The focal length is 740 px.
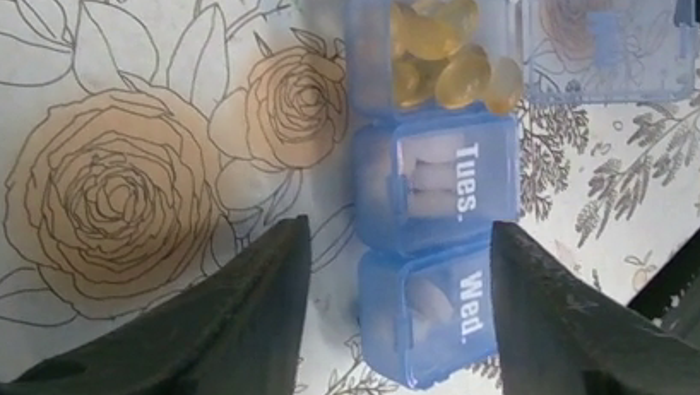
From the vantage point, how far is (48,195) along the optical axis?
0.420 feet

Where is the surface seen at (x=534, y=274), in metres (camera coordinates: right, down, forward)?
(0.028, 0.011, 0.110)

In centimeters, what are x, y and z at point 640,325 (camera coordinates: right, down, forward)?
(3.6, 1.6, 8.9)

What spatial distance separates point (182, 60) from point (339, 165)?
4.3cm

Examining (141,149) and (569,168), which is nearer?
(141,149)

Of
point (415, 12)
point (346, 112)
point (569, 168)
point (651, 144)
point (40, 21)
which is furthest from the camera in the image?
point (651, 144)

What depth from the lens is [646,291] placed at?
263 millimetres

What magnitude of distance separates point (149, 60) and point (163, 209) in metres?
0.028

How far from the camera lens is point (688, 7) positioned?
15.5 cm

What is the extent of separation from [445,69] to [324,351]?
6.9 centimetres

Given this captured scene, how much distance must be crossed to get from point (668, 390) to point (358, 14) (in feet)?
0.343

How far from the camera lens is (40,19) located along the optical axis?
123 mm

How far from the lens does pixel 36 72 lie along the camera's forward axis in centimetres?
12.4

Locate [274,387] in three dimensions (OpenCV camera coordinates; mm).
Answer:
(-12, 30, 119)

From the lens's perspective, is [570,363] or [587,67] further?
[587,67]

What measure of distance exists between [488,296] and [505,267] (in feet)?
0.125

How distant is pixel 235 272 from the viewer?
114 mm

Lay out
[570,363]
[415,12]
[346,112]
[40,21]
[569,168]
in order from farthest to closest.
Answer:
[569,168], [346,112], [415,12], [40,21], [570,363]

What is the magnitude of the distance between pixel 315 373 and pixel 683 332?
6.93 inches

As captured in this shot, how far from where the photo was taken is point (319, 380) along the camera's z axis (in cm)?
17.0

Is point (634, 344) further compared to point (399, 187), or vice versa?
point (399, 187)

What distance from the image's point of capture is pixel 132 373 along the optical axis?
7.5cm

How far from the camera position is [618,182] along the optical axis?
24.0 cm
